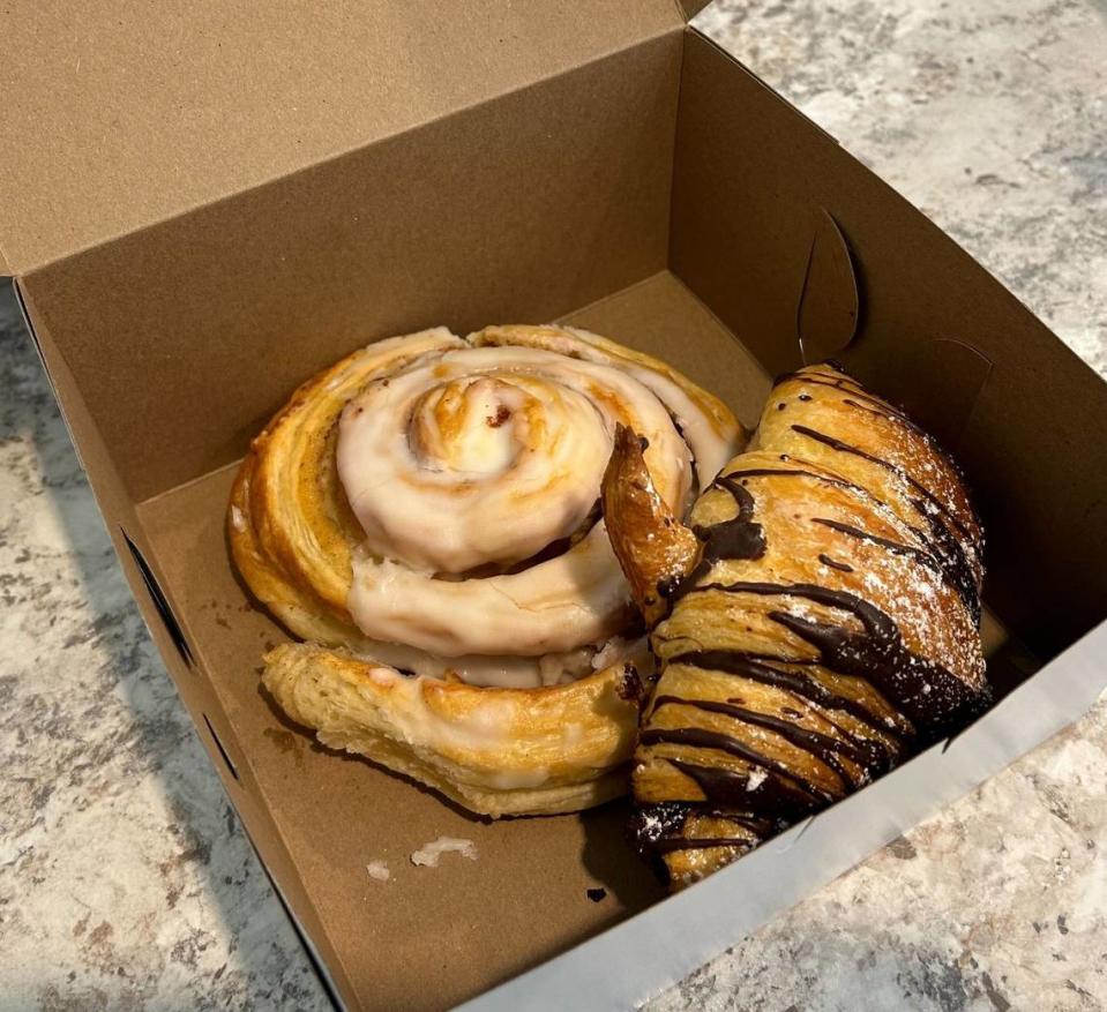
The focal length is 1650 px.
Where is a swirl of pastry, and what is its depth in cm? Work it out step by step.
Pixel: (468, 555)
Endpoints: (429, 784), (506, 327)
Size in the image = sqrt((506 - 429)^2 + (784 - 327)^2) = 463 px
Physical size: about 12.7 cm
Depth = focal length * physical size / size in the image = 1650 * 12.7 / 463 = 45.3 cm
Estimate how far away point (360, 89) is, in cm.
46.7
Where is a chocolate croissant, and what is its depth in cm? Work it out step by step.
Pixel: (797, 620)
Endpoints: (686, 883), (880, 403)
Size in the image = sqrt((880 - 686)^2 + (883 - 403)^2) = 518 px
Physical size: about 12.5 cm
Depth = focal length * physical size / size in the image = 1650 * 12.5 / 518 = 39.8 cm
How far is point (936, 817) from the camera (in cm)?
44.1
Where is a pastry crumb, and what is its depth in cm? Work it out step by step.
Pixel: (442, 848)
Endpoints: (411, 857), (476, 845)
Size in the image = sqrt((476 - 411)^2 + (857 - 845)^2) = 66 px
Physical size: about 1.8 cm
Depth = focal length * physical size / size in the image = 1650 * 1.8 / 66 = 45.0 cm
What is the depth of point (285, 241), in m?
0.48
